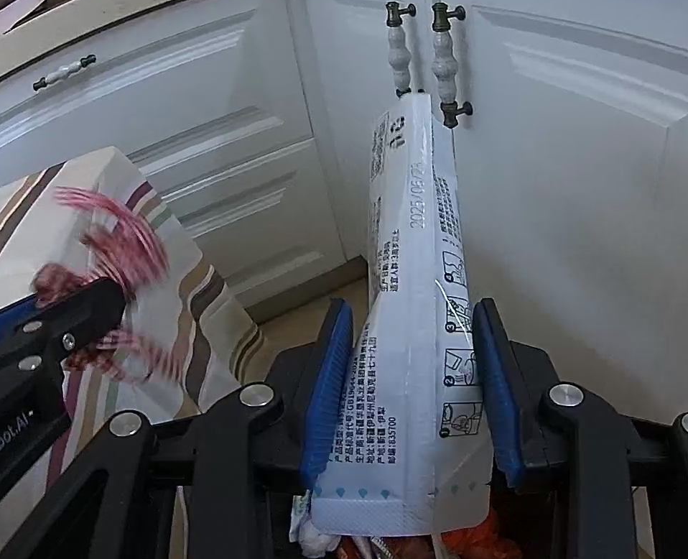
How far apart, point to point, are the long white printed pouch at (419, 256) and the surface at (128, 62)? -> 68.9 centimeters
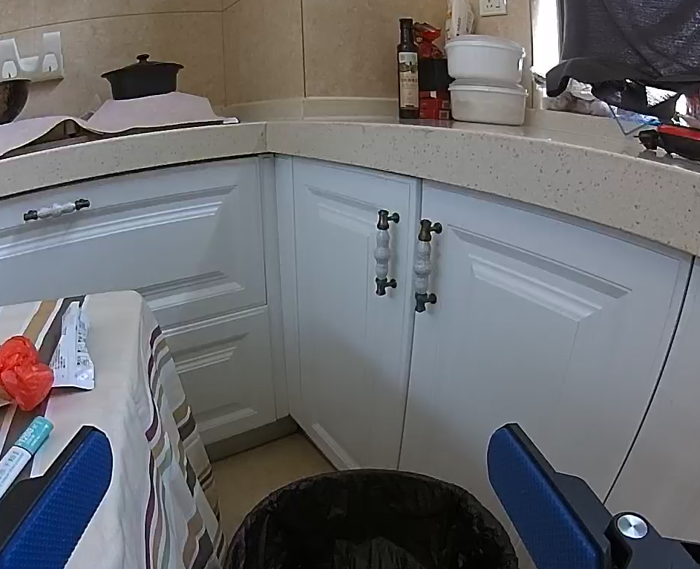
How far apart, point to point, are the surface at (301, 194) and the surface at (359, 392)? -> 36.6 centimeters
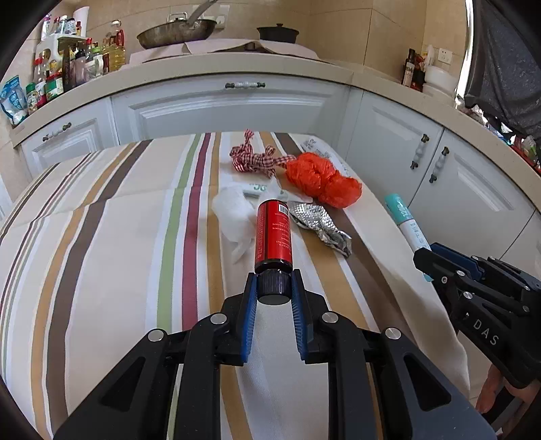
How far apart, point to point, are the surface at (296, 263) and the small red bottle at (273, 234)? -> 5.4 centimeters
